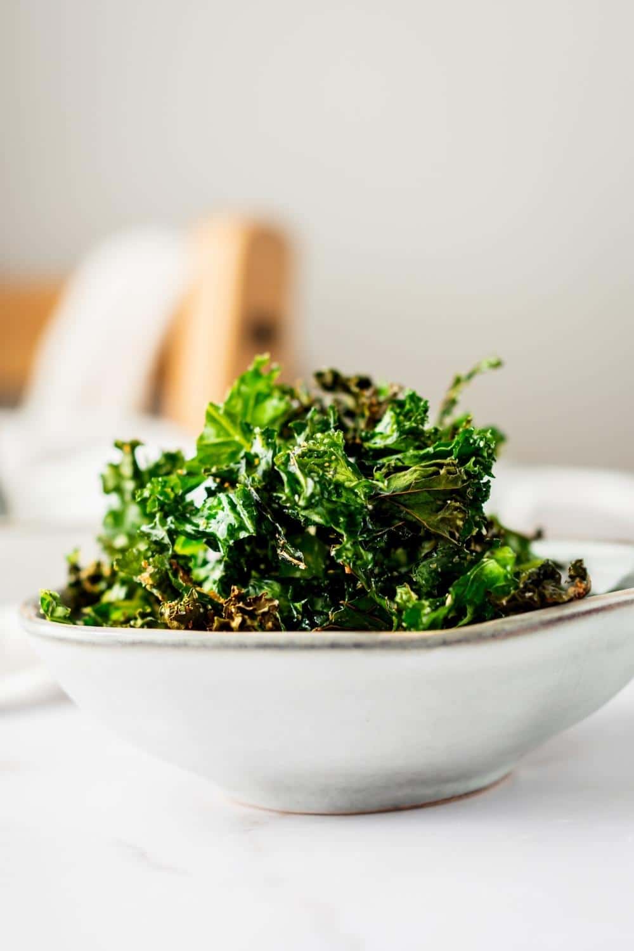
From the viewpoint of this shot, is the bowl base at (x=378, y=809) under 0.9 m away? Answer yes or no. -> yes
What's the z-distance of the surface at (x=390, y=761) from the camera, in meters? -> roughly 0.385 m
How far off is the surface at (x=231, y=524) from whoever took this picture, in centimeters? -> roughly 39.2 cm
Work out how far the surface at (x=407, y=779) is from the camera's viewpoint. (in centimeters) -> roughly 39.4 cm
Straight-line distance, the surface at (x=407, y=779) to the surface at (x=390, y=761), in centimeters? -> roughly 1.2 cm
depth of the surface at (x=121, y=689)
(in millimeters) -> roughly 386 mm
